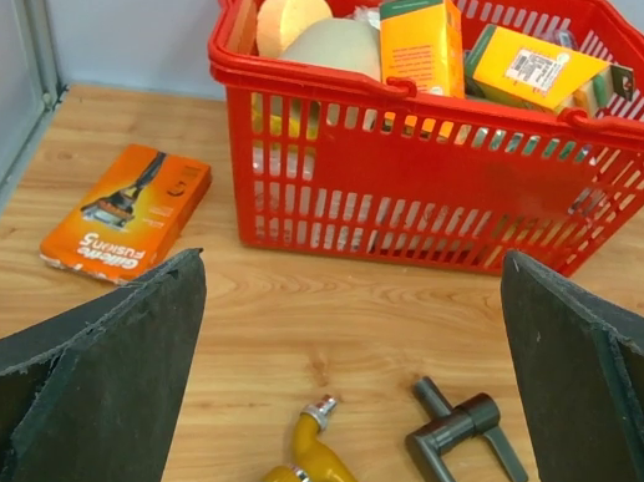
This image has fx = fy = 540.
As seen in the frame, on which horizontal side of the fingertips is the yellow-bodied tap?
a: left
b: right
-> a
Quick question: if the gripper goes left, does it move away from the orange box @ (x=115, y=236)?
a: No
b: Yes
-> a
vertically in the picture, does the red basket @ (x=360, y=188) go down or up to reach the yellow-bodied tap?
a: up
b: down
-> b
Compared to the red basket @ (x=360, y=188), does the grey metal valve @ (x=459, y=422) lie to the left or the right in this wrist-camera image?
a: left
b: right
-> b
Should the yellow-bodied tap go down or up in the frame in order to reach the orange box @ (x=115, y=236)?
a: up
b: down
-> a
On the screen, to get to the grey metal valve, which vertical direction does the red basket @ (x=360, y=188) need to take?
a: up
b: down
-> b
